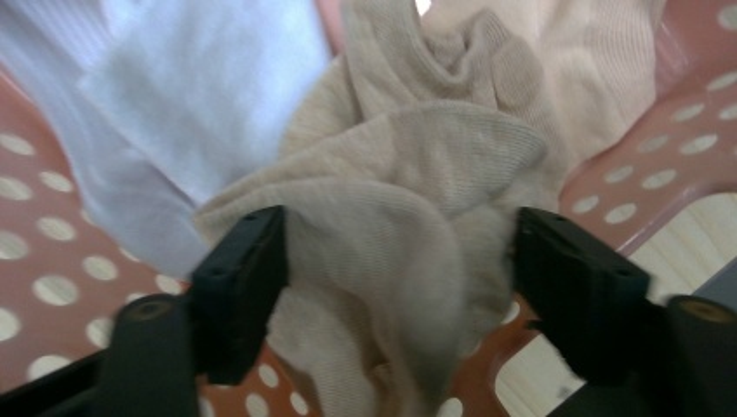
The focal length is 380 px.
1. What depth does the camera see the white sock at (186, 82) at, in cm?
Around 10.7 centimetres
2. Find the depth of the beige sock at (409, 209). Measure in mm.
Around 84 millimetres
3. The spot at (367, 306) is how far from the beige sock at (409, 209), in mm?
Around 26 millimetres
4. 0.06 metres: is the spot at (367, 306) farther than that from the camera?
Yep
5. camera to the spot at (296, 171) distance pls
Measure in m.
Around 0.091 metres
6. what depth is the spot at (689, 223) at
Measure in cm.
Around 15.6 centimetres
